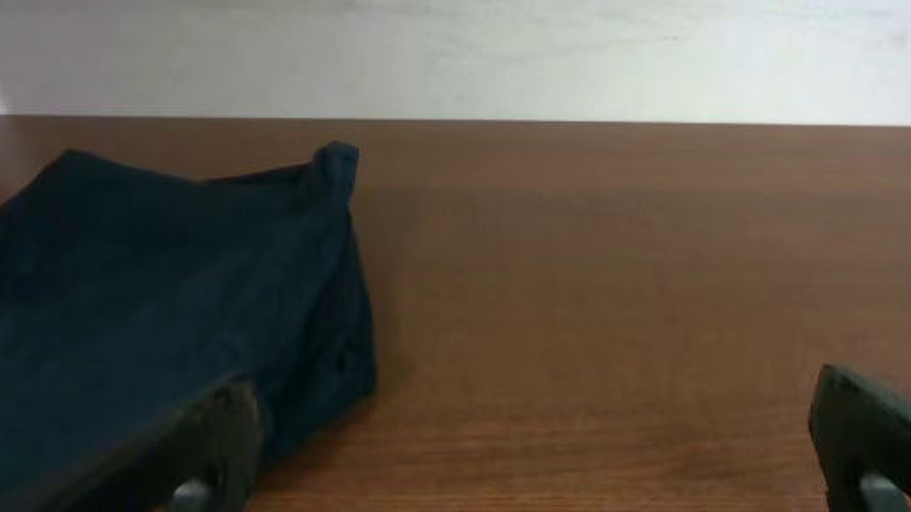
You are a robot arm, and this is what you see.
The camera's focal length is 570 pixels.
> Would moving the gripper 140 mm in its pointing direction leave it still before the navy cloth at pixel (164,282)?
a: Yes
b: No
a: Yes
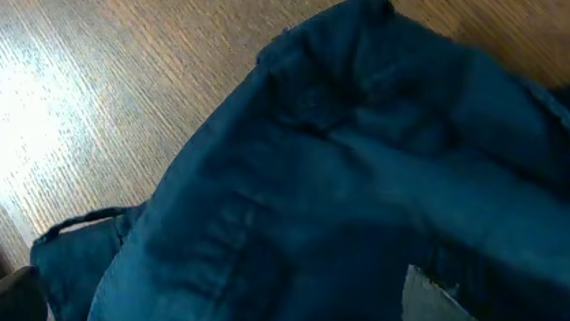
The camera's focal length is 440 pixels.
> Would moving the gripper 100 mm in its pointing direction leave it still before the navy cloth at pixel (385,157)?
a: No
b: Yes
a: No
